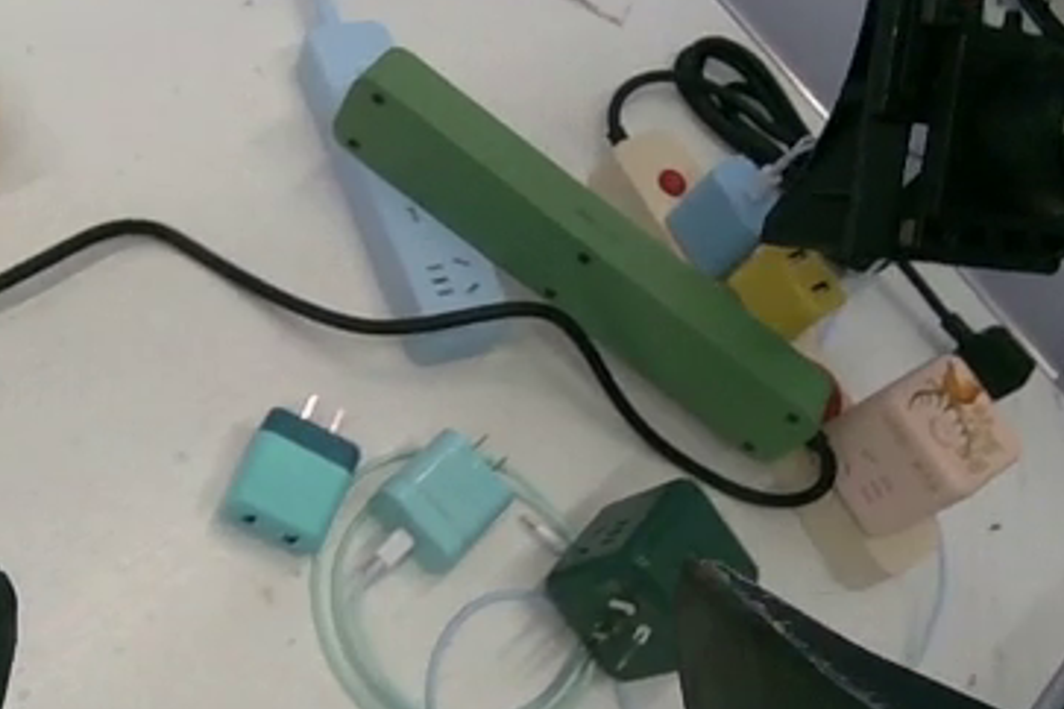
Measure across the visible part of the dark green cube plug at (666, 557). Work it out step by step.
Physical size ≈ 7.8 cm
Edge pixels: (584, 648), (715, 504)
Size in the image = √((715 - 584)² + (648 - 504)²) = 195 px
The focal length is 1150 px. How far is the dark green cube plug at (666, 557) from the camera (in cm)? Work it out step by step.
Distance from the camera = focal length · physical size / size in the image = 1150 · 7.8 / 195 = 46.0 cm
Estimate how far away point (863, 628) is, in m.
0.543
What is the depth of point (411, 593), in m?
0.468
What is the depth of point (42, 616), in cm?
41.3
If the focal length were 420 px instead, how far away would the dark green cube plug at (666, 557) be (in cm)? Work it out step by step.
Distance from the camera = focal length · physical size / size in the image = 420 · 7.8 / 195 = 16.8 cm
